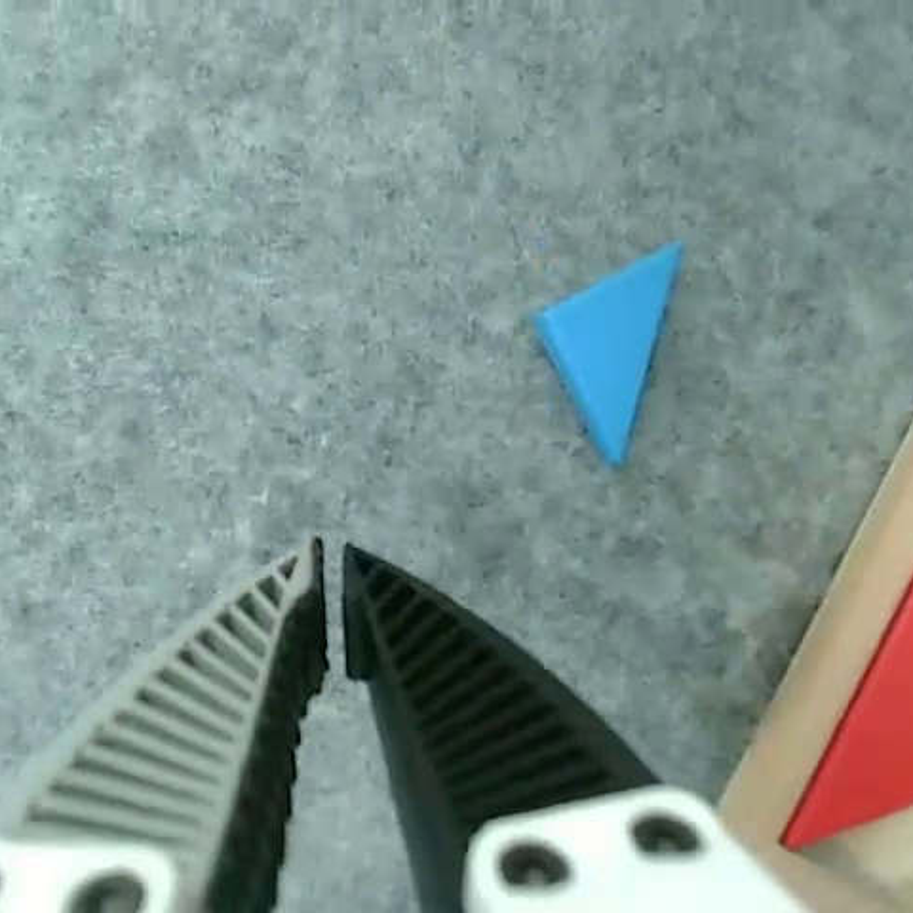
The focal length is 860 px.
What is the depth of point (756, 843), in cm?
17.2
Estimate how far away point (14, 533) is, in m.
0.172
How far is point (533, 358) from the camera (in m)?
0.181
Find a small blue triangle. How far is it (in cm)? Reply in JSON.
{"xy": [611, 343], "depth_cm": 17.6}
